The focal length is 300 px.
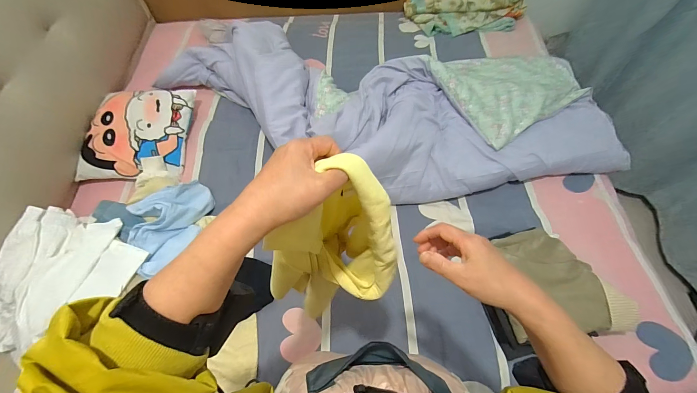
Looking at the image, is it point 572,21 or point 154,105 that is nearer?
point 154,105

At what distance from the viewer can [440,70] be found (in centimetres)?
110.0

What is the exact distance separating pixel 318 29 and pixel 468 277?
150.5cm

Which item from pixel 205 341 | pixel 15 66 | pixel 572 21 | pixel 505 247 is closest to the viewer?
pixel 205 341

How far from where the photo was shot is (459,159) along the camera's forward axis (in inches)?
38.55

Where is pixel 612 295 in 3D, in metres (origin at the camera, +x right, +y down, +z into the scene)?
(0.639, 0.239, 0.721)

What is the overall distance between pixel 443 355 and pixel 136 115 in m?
1.313

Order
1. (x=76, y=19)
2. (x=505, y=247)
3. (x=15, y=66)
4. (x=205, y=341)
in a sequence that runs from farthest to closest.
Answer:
(x=76, y=19) → (x=15, y=66) → (x=505, y=247) → (x=205, y=341)

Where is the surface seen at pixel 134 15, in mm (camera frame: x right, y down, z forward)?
(-1002, -846, 1391)

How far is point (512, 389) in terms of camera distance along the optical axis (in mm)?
310

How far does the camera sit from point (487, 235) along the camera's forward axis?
0.931 m

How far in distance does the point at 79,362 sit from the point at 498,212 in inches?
41.05

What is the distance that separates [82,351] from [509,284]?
0.348 meters

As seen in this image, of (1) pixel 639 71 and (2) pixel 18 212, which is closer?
(2) pixel 18 212

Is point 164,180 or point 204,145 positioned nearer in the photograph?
point 164,180

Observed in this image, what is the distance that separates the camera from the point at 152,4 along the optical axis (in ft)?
4.925

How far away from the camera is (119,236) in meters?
0.911

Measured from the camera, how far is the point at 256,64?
3.474ft

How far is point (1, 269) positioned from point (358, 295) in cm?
103.7

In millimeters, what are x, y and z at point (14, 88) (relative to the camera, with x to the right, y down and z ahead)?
(-1052, -338, 937)

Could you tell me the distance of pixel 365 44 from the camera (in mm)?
1415

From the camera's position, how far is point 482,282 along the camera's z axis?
0.302 m

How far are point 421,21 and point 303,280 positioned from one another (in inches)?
55.39
